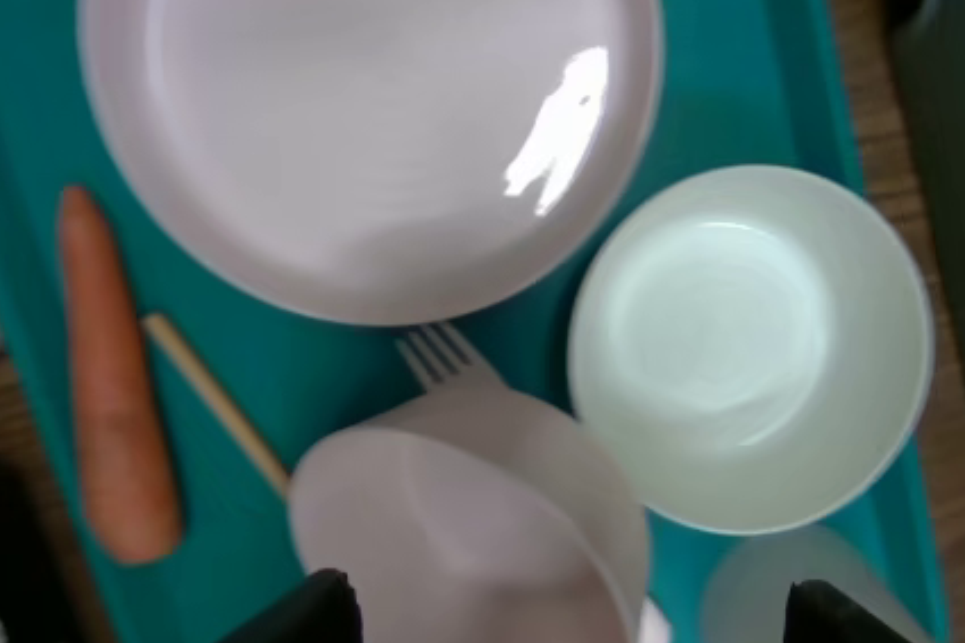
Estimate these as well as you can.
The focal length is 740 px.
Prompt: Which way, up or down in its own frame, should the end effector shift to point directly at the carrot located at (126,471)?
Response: down

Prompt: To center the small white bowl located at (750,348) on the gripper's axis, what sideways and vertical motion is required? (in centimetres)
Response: 6.8 cm right and 5.3 cm down

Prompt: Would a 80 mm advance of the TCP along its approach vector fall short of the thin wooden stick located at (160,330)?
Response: yes

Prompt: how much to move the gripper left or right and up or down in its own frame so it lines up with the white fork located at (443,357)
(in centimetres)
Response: 4.8 cm left and 5.1 cm down

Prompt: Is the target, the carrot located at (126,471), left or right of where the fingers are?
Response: left

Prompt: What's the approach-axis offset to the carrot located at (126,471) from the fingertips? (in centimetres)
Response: 13.4 cm

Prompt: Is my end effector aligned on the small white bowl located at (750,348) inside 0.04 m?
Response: no

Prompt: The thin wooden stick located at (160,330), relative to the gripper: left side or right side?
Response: left

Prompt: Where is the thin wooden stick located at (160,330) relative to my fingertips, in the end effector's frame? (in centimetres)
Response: 14.9 cm left, 3.8 cm down and 16.8 cm forward

